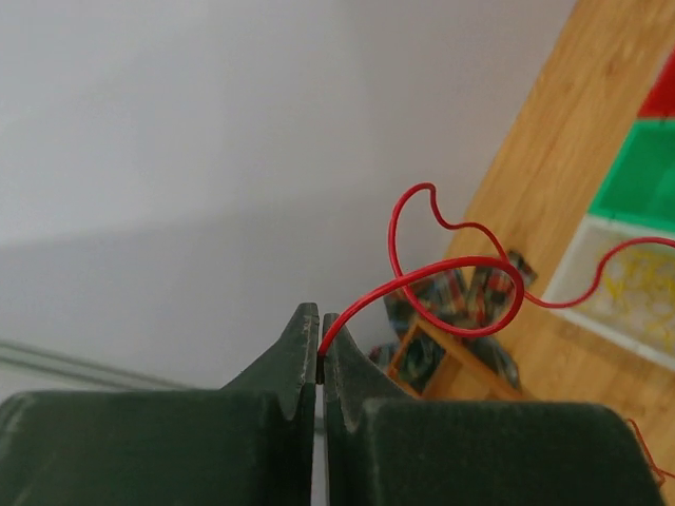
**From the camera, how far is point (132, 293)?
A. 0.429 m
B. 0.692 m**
B

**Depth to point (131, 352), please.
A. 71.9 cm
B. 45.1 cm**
A

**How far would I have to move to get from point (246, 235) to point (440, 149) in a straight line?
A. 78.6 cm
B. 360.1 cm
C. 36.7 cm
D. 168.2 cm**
C

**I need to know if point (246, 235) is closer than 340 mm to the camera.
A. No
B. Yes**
A

